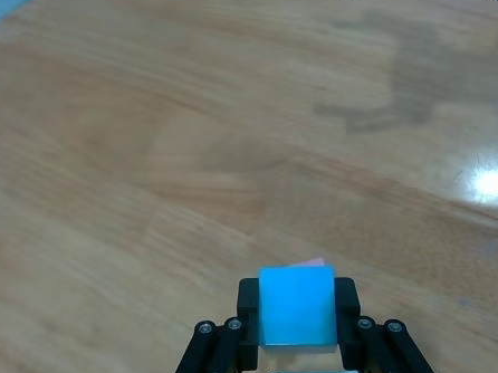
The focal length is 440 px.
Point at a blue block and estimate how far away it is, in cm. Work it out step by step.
Location: (298, 313)
Edges: (296, 266), (298, 344)
Apparent size = √((298 − 296)² + (344 − 266)²) = 78 px
True size ≈ 2.9 cm
Distance = focal length × true size / apparent size = 440 × 2.9 / 78 = 16.4 cm
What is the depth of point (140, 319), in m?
0.278
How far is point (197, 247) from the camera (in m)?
0.297
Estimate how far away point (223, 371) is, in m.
0.121
